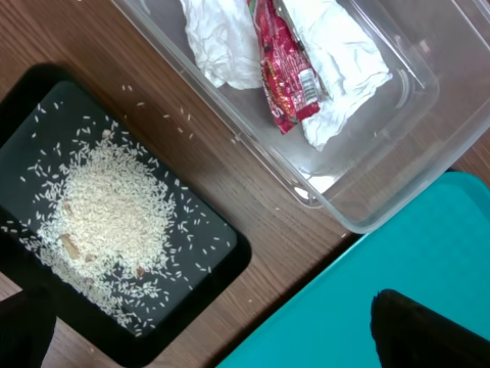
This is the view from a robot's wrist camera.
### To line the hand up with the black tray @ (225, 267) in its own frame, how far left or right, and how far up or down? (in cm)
1.1 to the right, 17.0 down

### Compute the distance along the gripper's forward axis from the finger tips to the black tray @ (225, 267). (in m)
0.218

